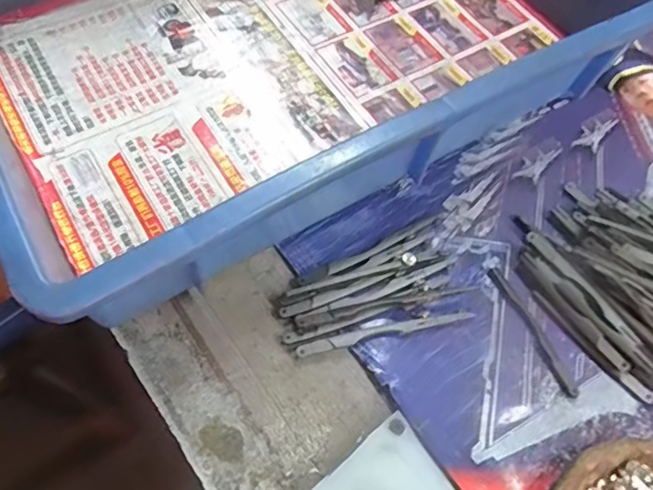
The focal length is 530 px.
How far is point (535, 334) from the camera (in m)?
0.30
